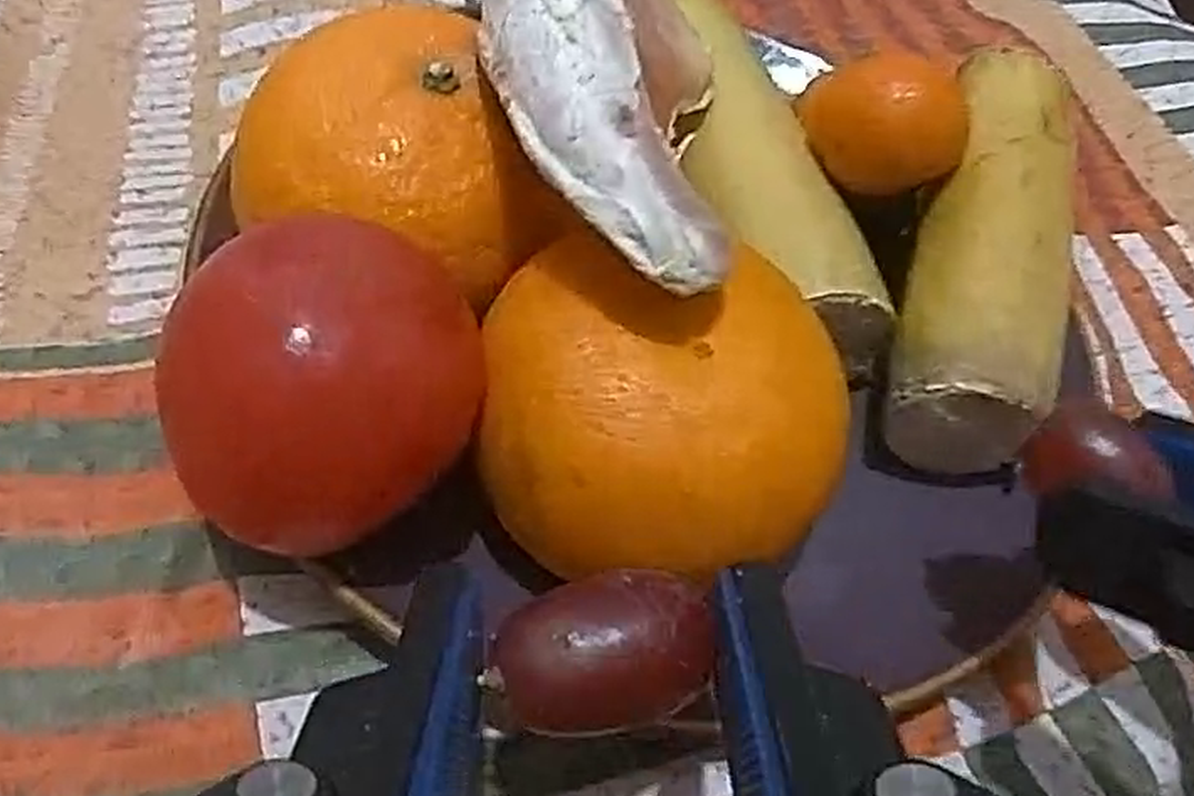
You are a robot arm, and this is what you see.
Q1. If the picture were mirrored vertically, on which side of the peeled citrus segment at (599, 69) would the red tomato at (318, 374) show up, right or left?
A1. Left

Q2. In the camera image, is it false that the red tomato at (318, 374) isn't on the peeled citrus segment at (599, 69)'s right?
A2. No

Q3. If you slide a sheet of paper up over the printed photo from its bottom edge, which of the red tomato at (318, 374) or the peeled citrus segment at (599, 69) gets hidden first?
A3. The red tomato

Q4. To shove the dark round plate at (917, 579) toward the middle of the image, which side of it do you press on, right or left?
A4. Right

Q5. Taking x to grow rightward, would the offset dx = x_centre - x_object for the dark round plate at (917, 579) be positive or negative?
A5. Negative

